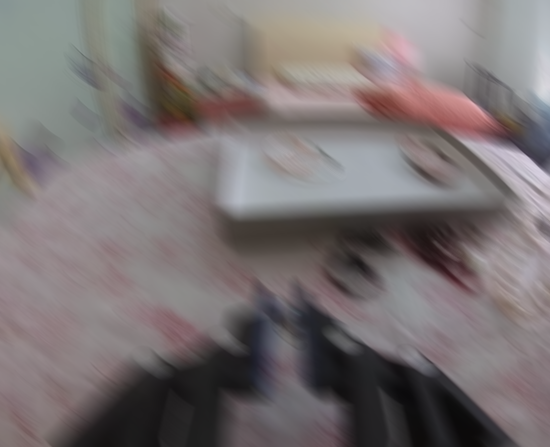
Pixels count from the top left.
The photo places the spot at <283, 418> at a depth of 10.1 centimeters.
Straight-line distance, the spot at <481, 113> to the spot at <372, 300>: 150.4 centimeters.
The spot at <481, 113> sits 93.7 centimeters from the camera.
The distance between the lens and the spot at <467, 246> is 18.2 centimeters.
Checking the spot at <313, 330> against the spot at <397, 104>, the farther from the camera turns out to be the spot at <397, 104>.
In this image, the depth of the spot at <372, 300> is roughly 15.2 centimeters.
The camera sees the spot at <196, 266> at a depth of 17.8 centimeters.
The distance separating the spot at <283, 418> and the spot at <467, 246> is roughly 20.9 centimeters.
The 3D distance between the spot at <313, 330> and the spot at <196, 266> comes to 12.3 centimeters.
